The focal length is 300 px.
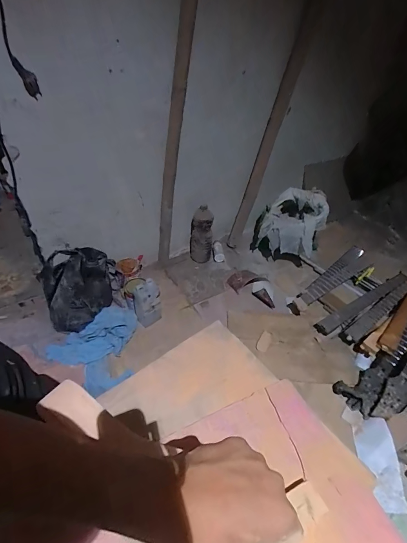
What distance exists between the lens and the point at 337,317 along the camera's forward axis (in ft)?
4.177

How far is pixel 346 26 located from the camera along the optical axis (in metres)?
1.367

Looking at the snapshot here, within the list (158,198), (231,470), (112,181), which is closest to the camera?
(231,470)

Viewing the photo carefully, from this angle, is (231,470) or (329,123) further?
(329,123)

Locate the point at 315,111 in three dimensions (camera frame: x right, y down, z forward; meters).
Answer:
(0.595, -0.852, 1.620)

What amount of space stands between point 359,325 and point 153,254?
0.968 m

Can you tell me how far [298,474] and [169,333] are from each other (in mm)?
792

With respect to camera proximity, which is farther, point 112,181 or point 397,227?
point 397,227

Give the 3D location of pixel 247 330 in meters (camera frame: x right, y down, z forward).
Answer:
(0.185, 0.249, 1.272)

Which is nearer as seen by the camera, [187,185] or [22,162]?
[22,162]

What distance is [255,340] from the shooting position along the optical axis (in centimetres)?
123.4

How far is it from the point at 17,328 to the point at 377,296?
1.524 meters

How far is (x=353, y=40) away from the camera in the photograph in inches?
56.62

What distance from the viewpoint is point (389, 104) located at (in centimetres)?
165.7

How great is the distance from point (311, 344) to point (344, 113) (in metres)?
1.306

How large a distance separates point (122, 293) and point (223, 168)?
0.760 metres

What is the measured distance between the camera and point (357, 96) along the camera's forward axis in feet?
5.384

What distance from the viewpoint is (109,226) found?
1.326 meters

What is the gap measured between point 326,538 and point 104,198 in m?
1.201

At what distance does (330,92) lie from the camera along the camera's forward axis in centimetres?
157.2

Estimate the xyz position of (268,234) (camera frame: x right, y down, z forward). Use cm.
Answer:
(30.5, -17.3, 143.4)

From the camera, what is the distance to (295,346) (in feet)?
3.983

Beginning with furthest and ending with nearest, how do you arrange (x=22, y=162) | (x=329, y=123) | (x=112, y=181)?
(x=329, y=123), (x=112, y=181), (x=22, y=162)
